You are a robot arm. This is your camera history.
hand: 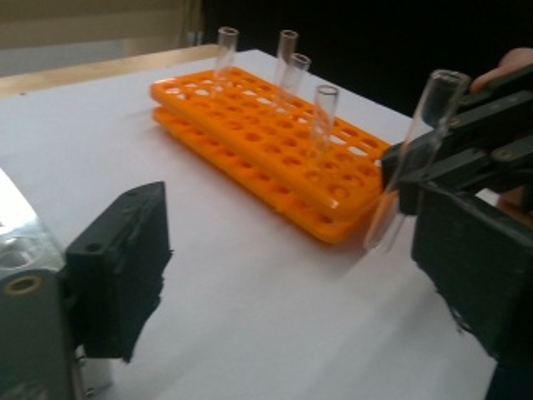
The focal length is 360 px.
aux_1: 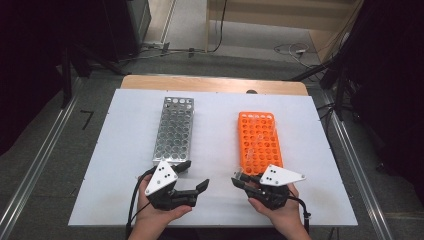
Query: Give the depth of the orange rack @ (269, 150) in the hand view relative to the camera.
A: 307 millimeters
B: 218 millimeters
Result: A
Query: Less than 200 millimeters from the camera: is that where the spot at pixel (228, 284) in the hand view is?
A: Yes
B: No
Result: B
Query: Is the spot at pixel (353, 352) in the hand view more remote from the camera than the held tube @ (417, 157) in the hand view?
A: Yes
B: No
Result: A
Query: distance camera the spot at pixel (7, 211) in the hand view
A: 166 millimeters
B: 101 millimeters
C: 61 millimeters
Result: A
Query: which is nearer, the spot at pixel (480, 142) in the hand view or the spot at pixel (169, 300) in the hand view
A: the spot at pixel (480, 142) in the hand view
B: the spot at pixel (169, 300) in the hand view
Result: A
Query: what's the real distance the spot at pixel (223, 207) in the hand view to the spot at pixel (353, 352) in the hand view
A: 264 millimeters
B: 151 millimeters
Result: B
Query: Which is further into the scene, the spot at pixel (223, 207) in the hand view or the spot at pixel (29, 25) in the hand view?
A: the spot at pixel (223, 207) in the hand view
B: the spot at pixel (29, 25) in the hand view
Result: B
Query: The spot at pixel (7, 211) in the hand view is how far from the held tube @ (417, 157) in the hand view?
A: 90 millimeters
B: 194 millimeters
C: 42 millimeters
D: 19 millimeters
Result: B
